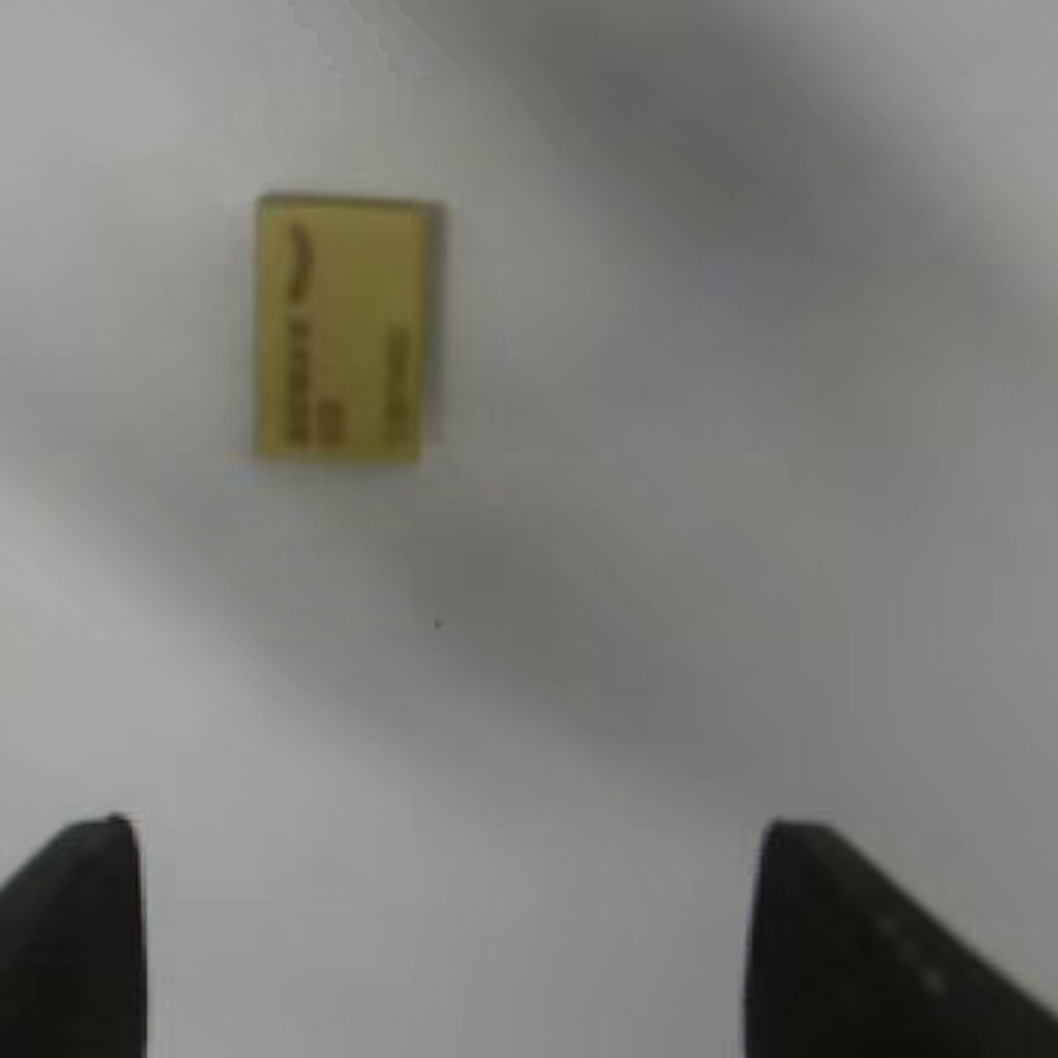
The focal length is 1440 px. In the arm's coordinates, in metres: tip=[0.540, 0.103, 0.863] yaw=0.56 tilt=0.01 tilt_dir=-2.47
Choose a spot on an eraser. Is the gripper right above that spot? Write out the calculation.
Eraser: pixel (345, 330)
Where the gripper would land: (439, 585)
Offset right in the image ≈ -0.011 m
Offset up in the image ≈ 0.037 m
Image right, in the arm's axes = (cos(yaw), sin(yaw)) = (cos(0.56), sin(0.56)) = (0.847, 0.531)
Image up, in the arm's axes = (-sin(yaw), cos(yaw)) = (-0.531, 0.847)
Move = offset right × image right + offset up × image up = -0.011 × (0.847, 0.531) + 0.037 × (-0.531, 0.847) = (-0.029, 0.025) m
New position = tip + move = (0.540, 0.103) + (-0.029, 0.025) = (0.511, 0.128) m
Length of the move = √((-0.029)² + 0.025²) = 0.038 m
Lined up (within 0.02 m)? 0.038 ≥ 0.02, so no
